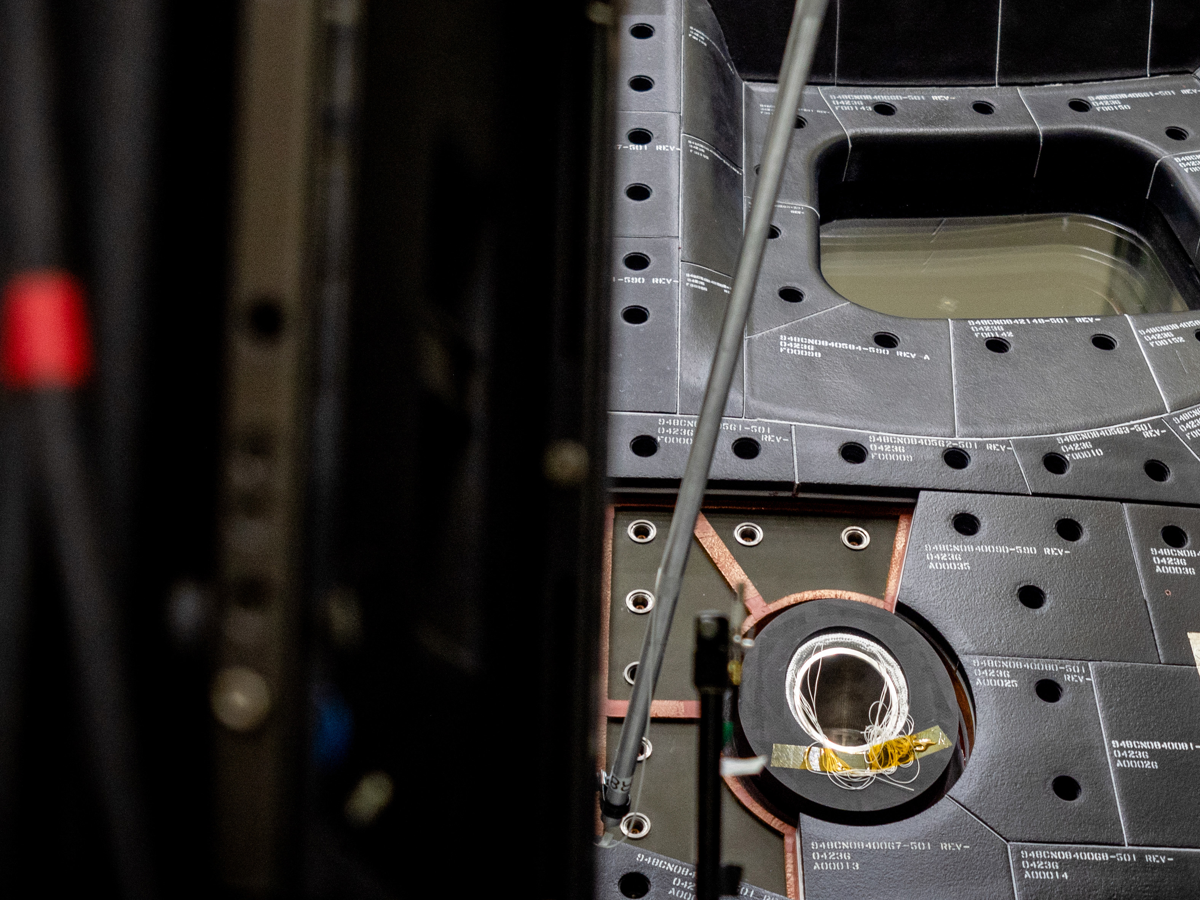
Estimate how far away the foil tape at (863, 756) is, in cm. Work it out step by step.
Opposite edges: (770, 765), (950, 745)
Real span ≈ 16.5 cm
Span in pixels = √((950 - 770)² + (765 - 745)²) = 181 px
Focal length ≈ 4050 px
Distance = focal length · real span / span in pixels = 4050 · 16.5 / 181 = 369.2 cm
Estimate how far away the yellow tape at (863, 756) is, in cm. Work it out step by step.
Opposite edges: (770, 764), (950, 744)
Real span ≈ 16.5 cm
Span in pixels = √((950 - 770)² + (764 - 744)²) = 181 px
Distance = focal length · real span / span in pixels = 4050 · 16.5 / 181 = 369.2 cm
